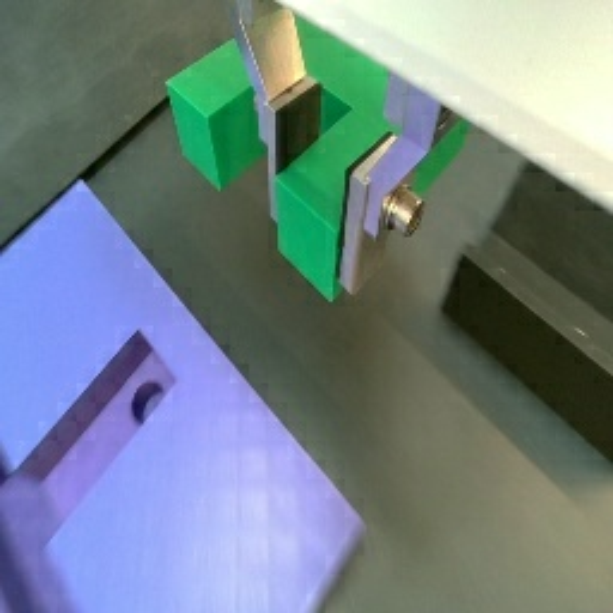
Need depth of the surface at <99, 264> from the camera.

21.5 cm

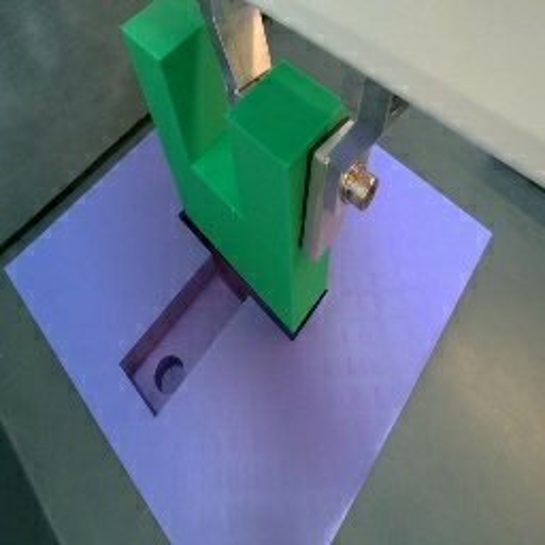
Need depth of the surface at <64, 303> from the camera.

20.8 cm

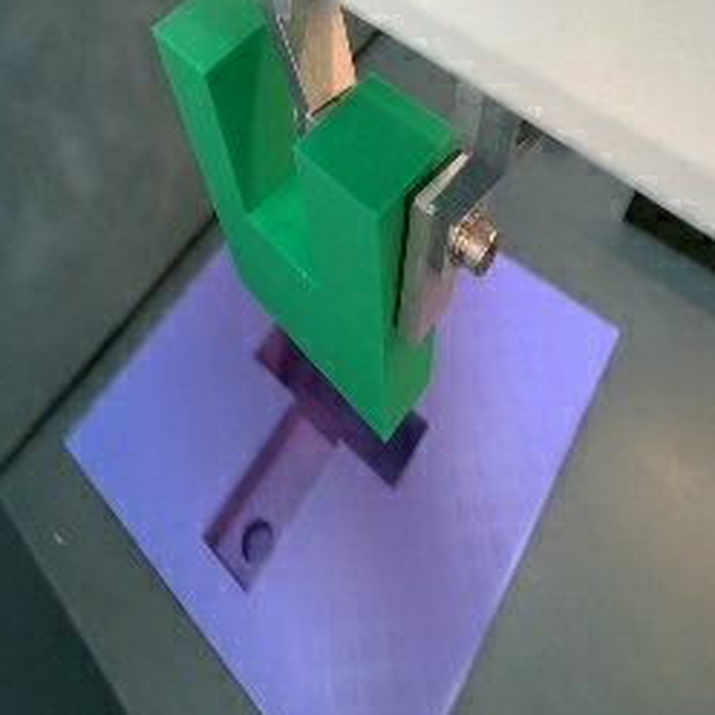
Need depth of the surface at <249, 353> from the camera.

27.1 cm

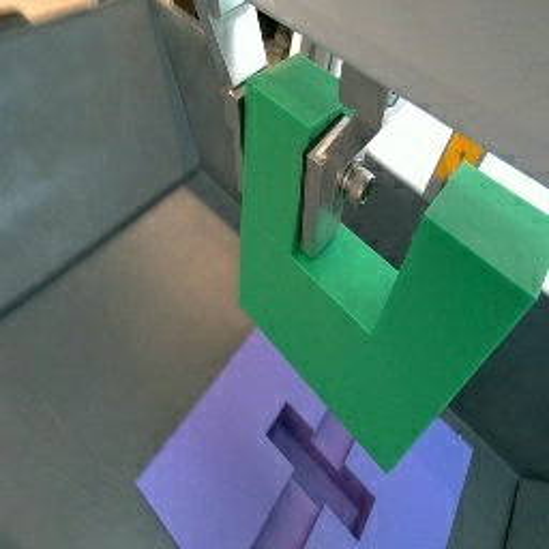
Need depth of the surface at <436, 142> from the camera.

42.0 cm

